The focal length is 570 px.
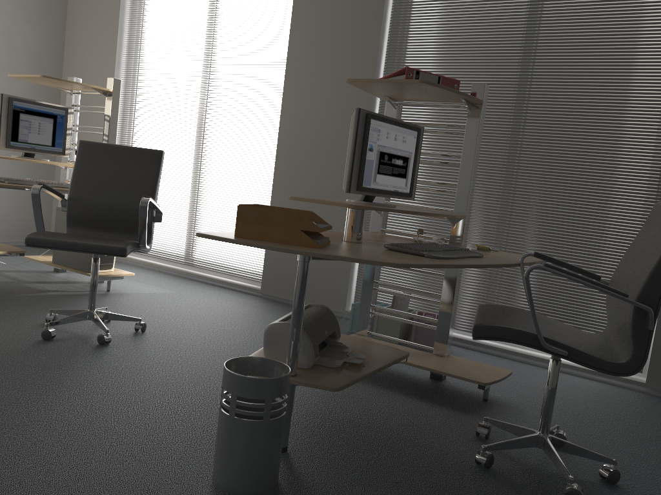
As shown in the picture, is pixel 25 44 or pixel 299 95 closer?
pixel 299 95

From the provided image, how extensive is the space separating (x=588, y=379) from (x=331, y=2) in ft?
10.4

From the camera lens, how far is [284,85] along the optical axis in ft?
14.8

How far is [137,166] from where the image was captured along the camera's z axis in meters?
3.33

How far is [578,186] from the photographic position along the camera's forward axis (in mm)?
3534

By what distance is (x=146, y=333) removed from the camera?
3.26m

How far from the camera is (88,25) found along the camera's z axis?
5680 millimetres

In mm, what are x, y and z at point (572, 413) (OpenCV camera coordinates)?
(1182, 813, 2799)

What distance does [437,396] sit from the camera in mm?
2810

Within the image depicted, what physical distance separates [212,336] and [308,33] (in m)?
2.46

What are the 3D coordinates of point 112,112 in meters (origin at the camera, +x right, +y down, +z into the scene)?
(-1.63, -1.01, 4.30)

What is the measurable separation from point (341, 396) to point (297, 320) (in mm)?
826

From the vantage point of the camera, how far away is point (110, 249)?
2.82 metres

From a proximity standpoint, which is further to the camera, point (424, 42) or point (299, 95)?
point (299, 95)

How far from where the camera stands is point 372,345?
2.52 meters

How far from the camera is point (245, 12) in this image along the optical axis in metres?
4.93

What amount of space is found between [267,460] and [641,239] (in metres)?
1.57

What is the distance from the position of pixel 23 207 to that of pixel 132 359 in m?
3.77

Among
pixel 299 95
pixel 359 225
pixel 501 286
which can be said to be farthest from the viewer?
pixel 299 95

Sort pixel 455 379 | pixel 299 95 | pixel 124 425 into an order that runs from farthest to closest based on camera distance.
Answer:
pixel 299 95
pixel 455 379
pixel 124 425

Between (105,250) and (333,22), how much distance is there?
99.0 inches

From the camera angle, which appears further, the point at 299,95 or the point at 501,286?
the point at 299,95

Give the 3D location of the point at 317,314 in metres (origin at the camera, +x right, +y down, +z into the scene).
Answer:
(-0.05, 0.27, 2.31)
